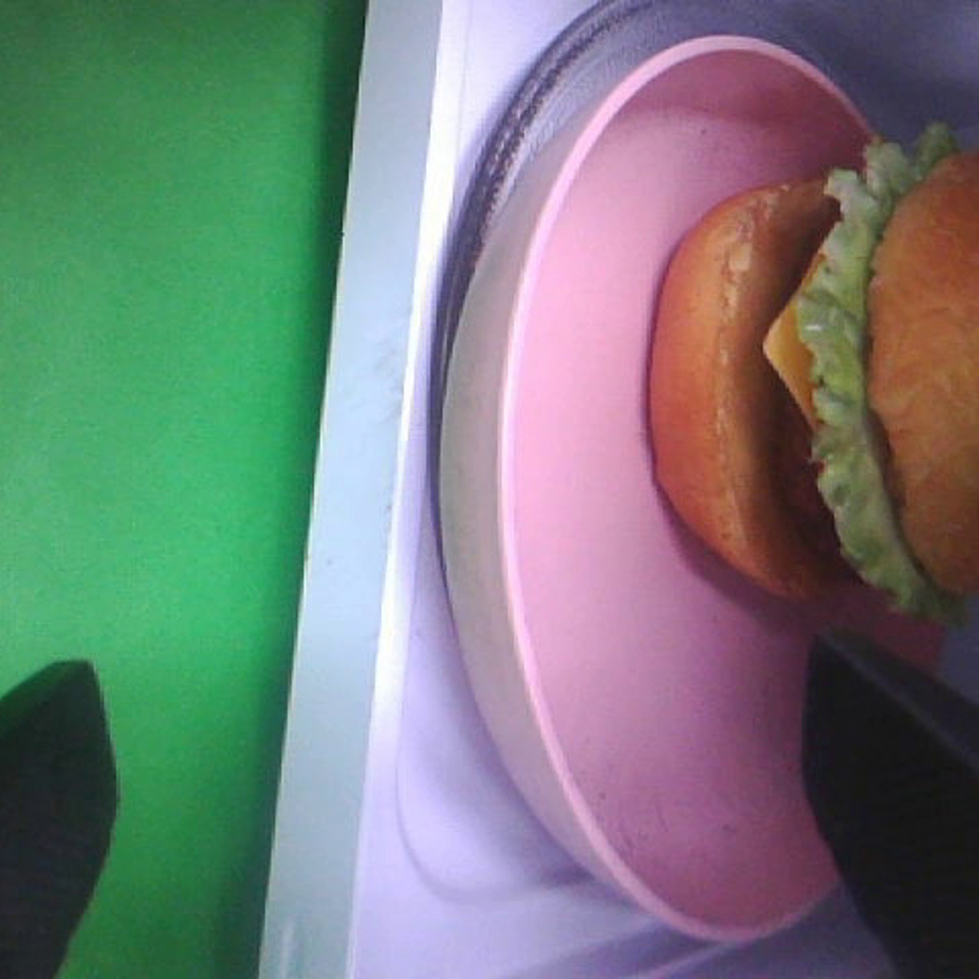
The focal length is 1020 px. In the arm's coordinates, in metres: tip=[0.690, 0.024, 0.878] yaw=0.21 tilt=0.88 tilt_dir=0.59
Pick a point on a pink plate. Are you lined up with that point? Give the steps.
Pink plate: pixel (604, 614)
Where the gripper would land if lowered straight down: (24, 594)
Gap right in the picture ≈ 0.117 m
Gap up in the picture ≈ -0.017 m
Picture right, in the arm's axes = (cos(yaw), sin(yaw)) = (cos(0.21), sin(0.21)) = (0.978, 0.208)
Picture up, in the arm's axes = (-sin(yaw), cos(yaw)) = (-0.208, 0.978)
Move = gap right × picture right + gap up × picture up = 0.117 × (0.978, 0.208) + (-0.017) × (-0.208, 0.978) = (0.118, 0.008) m
Target = tip + move = (0.690, 0.024) + (0.118, 0.008) = (0.808, 0.032) m
Length of the move = √(0.118² + 0.008²) = 0.118 m
Lined up (within 0.02 m)? 0.118 ≥ 0.02, so no
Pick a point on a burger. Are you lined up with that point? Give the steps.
Burger: pixel (900, 376)
Where the gripper would land if lowered straight down: (24, 594)
Gap right in the picture ≈ 0.128 m
Gap up in the picture ≈ 0.040 m
Picture right, in the arm's axes = (cos(yaw), sin(yaw)) = (cos(0.21), sin(0.21)) = (0.978, 0.208)
Picture up, in the arm's axes = (-sin(yaw), cos(yaw)) = (-0.208, 0.978)
Move = gap right × picture right + gap up × picture up = 0.128 × (0.978, 0.208) + 0.040 × (-0.208, 0.978) = (0.117, 0.066) m
Target = tip + move = (0.690, 0.024) + (0.117, 0.066) = (0.807, 0.090) m
Length of the move = √(0.117² + 0.066²) = 0.134 m
Lined up (within 0.02 m)? 0.134 ≥ 0.02, so no
